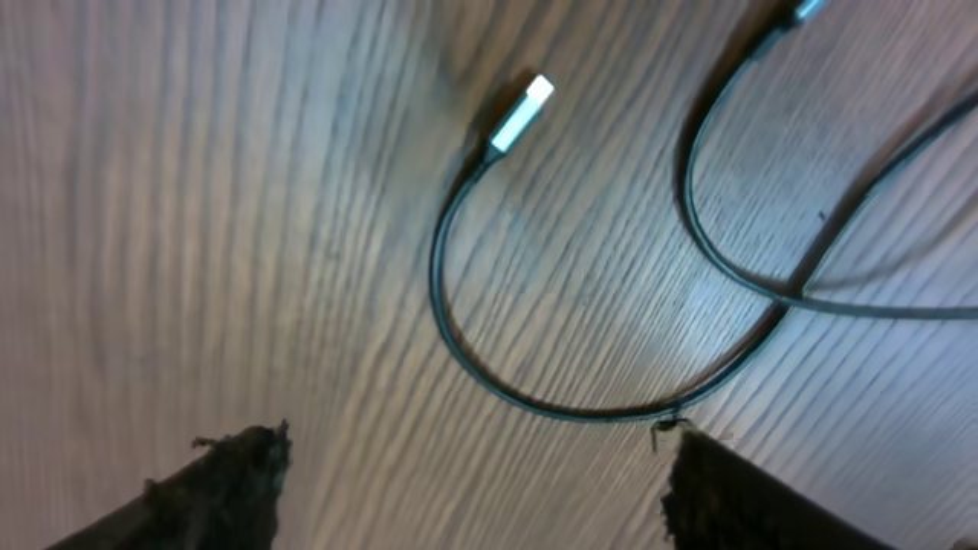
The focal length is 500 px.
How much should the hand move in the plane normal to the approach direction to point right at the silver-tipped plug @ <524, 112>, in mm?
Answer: right 13; up 50
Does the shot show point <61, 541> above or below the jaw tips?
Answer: below
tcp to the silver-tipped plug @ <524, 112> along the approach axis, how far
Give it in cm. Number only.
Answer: 10.8
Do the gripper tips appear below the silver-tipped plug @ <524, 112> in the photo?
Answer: yes
